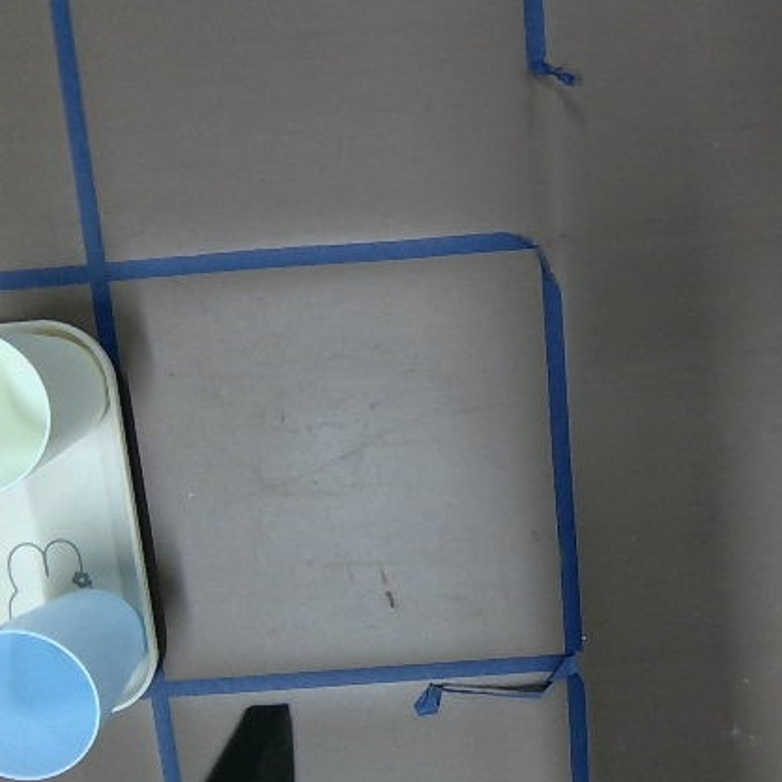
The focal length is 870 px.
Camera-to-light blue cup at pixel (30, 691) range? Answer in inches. About 18.2 inches
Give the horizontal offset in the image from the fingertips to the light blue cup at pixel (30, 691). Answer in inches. Left: 10.4 inches
